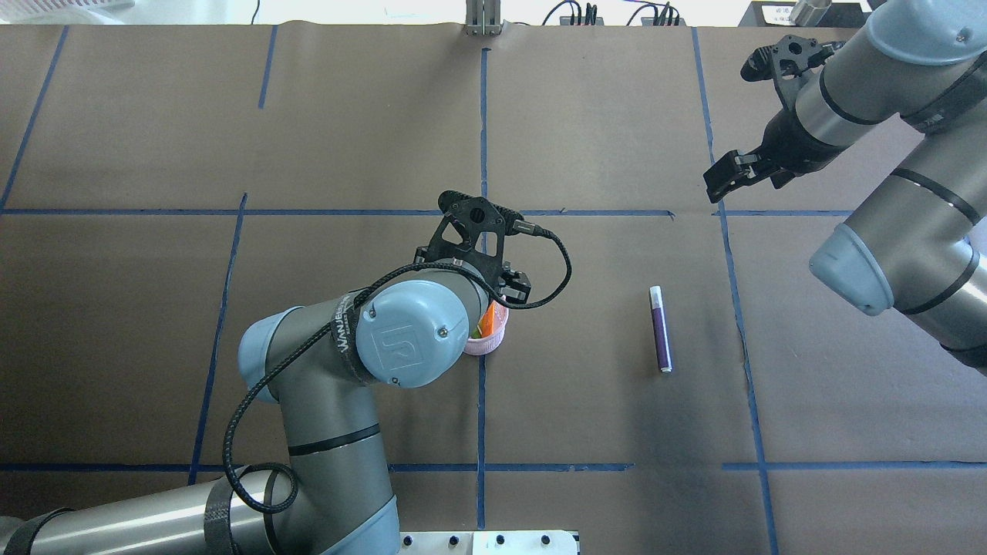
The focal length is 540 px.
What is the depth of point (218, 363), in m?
0.801
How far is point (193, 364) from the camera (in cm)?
80.2
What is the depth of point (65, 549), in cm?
42.2
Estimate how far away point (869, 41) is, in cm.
43.6
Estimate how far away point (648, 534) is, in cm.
72.9
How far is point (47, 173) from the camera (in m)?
0.905
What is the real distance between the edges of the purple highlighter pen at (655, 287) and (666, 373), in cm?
13.5
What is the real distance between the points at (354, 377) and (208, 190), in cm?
64.1
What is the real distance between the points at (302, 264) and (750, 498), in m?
0.746
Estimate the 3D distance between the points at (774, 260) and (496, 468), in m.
0.547
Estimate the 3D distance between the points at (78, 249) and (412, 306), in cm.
77.8
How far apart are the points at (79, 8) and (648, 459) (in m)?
1.431
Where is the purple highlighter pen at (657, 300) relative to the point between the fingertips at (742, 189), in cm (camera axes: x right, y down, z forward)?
-7.3, 15.1, 13.1
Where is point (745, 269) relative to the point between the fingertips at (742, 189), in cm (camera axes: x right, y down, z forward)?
7.5, 10.3, 15.6
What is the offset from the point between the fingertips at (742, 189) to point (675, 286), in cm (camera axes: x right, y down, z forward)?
-3.9, 13.0, 15.0
